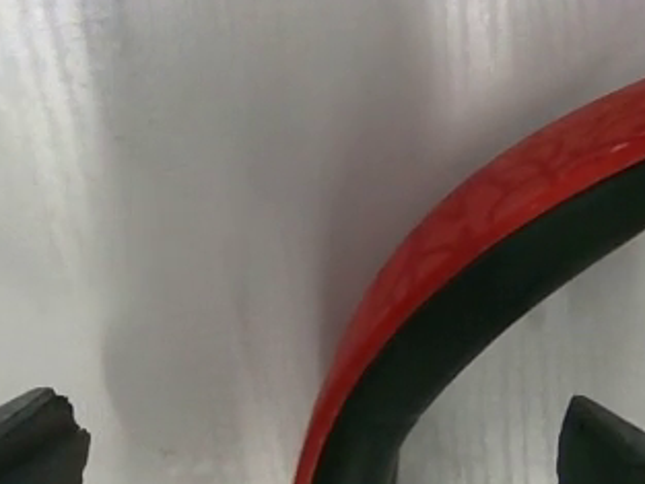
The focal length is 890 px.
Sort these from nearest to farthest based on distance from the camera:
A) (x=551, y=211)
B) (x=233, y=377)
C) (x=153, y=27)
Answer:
1. (x=551, y=211)
2. (x=153, y=27)
3. (x=233, y=377)

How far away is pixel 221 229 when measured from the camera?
0.156 meters

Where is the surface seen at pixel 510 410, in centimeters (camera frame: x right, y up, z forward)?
(3.6, -3.2, 16.6)

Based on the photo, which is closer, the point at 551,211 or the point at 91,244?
the point at 551,211

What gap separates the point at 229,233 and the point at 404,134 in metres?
0.035

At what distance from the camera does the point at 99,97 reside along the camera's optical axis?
0.149m

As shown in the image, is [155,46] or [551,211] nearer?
[551,211]

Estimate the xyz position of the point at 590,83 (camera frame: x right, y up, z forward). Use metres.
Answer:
(0.043, 0.025, 0.144)

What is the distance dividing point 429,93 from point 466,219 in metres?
0.035

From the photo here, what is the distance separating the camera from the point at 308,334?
0.163m

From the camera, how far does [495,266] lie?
0.114 m

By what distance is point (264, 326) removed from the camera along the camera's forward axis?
0.163 meters

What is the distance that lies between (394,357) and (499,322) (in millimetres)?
15

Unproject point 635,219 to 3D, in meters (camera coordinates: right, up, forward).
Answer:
(0.040, 0.003, 0.112)

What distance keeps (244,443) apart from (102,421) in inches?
1.10

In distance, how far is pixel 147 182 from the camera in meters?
0.154

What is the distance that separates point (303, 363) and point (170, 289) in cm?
2.8

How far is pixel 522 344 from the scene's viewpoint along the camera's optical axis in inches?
6.33

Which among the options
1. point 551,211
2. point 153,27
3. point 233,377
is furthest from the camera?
point 233,377

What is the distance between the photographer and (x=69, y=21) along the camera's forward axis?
145mm

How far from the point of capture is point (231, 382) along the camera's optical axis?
0.167 meters

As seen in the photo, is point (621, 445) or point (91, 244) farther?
point (91, 244)

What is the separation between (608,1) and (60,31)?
0.086 metres
